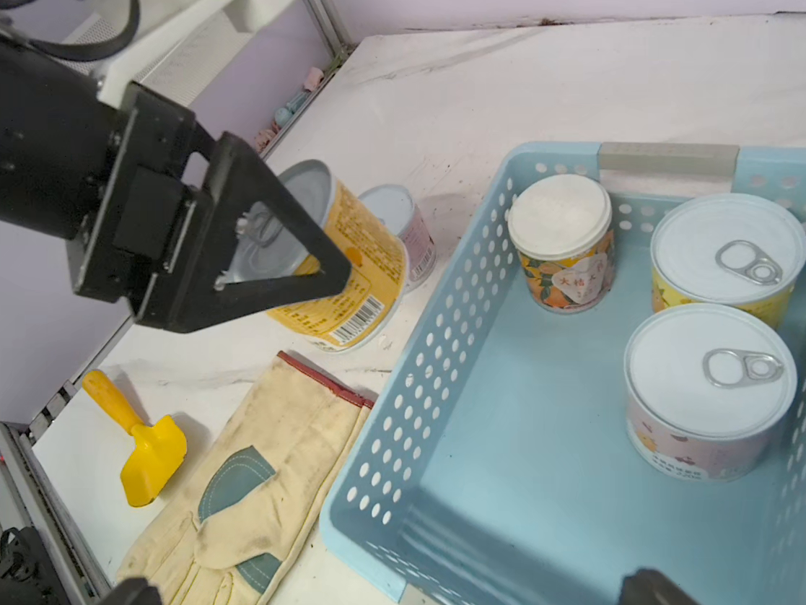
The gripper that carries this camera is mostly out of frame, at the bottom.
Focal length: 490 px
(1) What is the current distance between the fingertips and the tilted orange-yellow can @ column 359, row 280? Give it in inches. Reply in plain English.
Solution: Straight-line range from the fingertips to the tilted orange-yellow can @ column 359, row 280: 6.5 inches.
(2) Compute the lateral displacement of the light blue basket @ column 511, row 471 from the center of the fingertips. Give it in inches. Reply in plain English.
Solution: The lateral move that lines the hand up with the light blue basket @ column 511, row 471 is 3.2 inches right.
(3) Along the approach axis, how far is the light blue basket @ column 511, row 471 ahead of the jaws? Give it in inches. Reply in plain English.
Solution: Projected onto the approach axis, the distance from the fingertips to the light blue basket @ column 511, row 471 comes to 7.4 inches.
